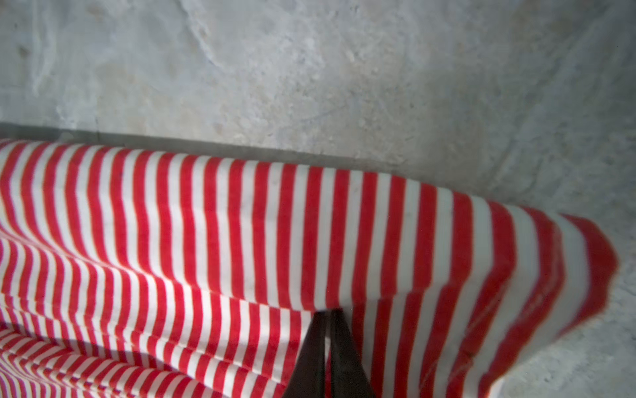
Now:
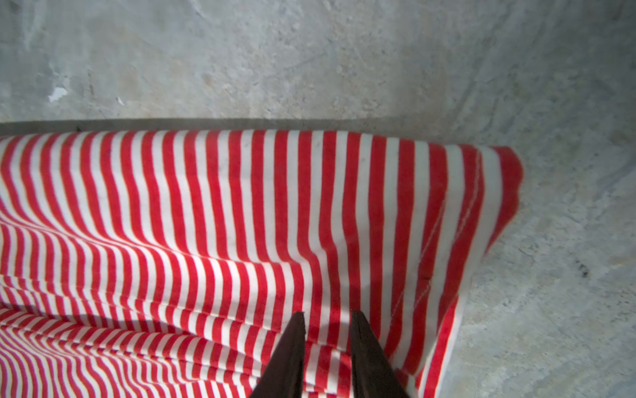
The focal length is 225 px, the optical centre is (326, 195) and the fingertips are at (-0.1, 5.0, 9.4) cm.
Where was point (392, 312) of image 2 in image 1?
[421, 381]
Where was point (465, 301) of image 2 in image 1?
[505, 379]
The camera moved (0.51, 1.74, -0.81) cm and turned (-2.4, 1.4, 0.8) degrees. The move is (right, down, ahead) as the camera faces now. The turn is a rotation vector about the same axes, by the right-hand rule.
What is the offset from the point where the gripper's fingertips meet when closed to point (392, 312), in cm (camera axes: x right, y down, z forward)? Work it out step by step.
Same point in image 1: (421, 381)
Lens distortion: small
With the camera's turn undone = (421, 381) rotated by (2.4, -1.4, -0.8) degrees = (414, 363)
Shift in y = 363 − 312 = 51 px
Pixels from centre = 363 − 195 = 168 px
Depth = (focal length × move down − pixels from centre × move ahead) / shift = (225 × 1.74 − 168 × (-0.81)) / 51 = (391.5 − (-136.08)) / 51 = 527.58 / 51 = 10.3 cm
Right of the camera ≈ 3.0 cm
Down from the camera ≈ 5.1 cm
From the fingertips = (right, down, depth) − fingertips = (3.0, 5.1, 10.3) − (-0.1, 5.0, 9.4) = (3.1, 0.1, 0.9) cm
Between the fingers? maybe
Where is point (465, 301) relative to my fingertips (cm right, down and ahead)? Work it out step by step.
Same point in image 1: (505, 379)
Lens distortion: small
With the camera's turn undone = (505, 379) rotated by (2.4, -1.4, -0.8) degrees = (493, 358)
Shift in y = 358 − 301 = 57 px
Pixels from centre = 358 − 195 = 163 px
Depth = (focal length × move down − pixels from centre × move ahead) / shift = (225 × 1.74 − 163 × (-0.81)) / 57 = (391.5 − (-132.03)) / 57 = 523.53 / 57 = 9.2 cm
Right of the camera ≈ 5.7 cm
Down from the camera ≈ 4.1 cm
From the fingertips = (right, down, depth) − fingertips = (5.7, 4.1, 9.2) − (-0.1, 5.0, 9.4) = (5.8, -0.9, -0.2) cm
Between the fingers? no
